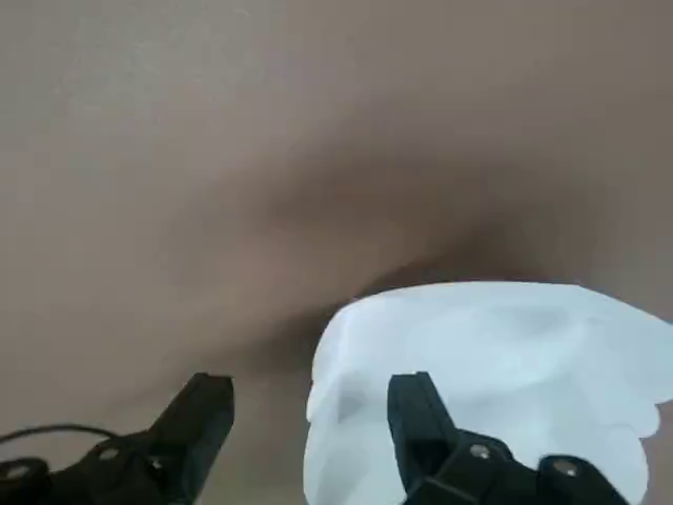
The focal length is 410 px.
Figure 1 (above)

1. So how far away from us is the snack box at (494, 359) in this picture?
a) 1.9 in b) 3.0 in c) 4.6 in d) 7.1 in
d) 7.1 in
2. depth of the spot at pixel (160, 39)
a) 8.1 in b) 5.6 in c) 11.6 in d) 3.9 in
b) 5.6 in
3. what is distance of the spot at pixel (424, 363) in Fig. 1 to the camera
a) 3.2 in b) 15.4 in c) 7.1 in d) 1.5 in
c) 7.1 in
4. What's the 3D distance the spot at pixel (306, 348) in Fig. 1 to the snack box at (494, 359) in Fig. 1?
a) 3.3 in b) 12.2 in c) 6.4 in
a) 3.3 in
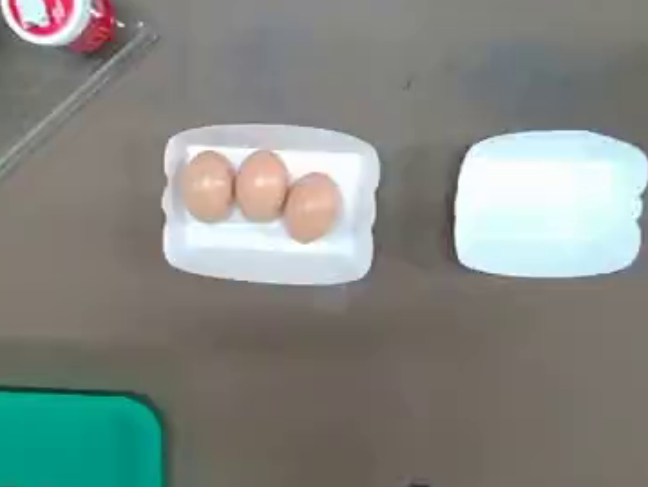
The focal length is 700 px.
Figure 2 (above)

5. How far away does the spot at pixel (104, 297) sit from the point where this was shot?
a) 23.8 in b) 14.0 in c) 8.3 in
a) 23.8 in
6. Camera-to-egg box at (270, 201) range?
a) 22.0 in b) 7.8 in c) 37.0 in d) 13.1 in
a) 22.0 in
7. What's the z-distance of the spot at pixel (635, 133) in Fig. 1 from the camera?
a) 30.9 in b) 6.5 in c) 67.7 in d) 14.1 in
b) 6.5 in
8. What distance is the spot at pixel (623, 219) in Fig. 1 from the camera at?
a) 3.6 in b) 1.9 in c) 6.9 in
c) 6.9 in
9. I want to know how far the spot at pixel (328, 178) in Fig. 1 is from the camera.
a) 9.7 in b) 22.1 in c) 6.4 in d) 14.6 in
c) 6.4 in
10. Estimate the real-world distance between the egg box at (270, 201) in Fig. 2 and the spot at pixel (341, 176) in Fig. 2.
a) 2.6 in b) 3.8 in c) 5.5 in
a) 2.6 in
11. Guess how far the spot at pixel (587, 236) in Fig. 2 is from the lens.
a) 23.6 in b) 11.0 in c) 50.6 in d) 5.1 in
a) 23.6 in
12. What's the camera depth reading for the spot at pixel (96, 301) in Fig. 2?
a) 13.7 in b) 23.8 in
b) 23.8 in
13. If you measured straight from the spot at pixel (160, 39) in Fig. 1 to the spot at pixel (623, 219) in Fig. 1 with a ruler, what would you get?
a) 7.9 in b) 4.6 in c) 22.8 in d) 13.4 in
a) 7.9 in
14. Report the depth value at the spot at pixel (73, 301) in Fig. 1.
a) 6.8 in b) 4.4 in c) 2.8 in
a) 6.8 in
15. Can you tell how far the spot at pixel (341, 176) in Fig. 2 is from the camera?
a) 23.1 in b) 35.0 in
a) 23.1 in
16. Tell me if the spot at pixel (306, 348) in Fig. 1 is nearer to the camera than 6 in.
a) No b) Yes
a) No
